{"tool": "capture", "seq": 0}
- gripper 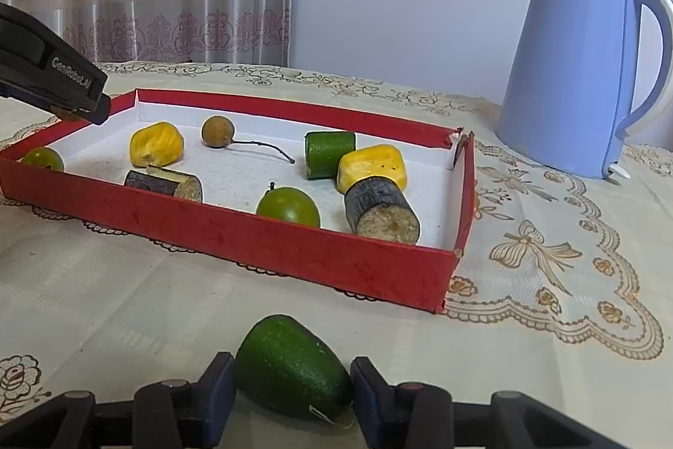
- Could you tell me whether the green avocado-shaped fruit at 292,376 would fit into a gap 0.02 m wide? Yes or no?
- no
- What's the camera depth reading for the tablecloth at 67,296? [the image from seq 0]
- 0.201 m
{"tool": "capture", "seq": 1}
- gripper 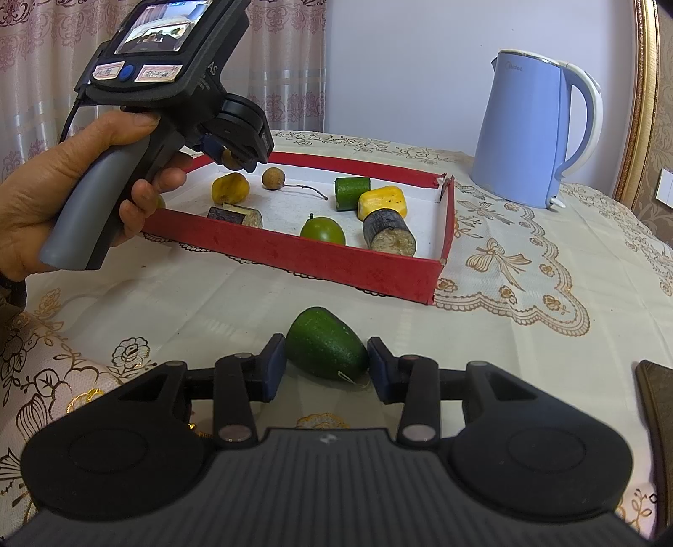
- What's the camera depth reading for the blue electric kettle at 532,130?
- 0.342 m
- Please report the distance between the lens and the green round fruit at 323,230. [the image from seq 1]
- 0.222 m
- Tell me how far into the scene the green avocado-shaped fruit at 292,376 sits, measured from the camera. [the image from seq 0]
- 0.141 m
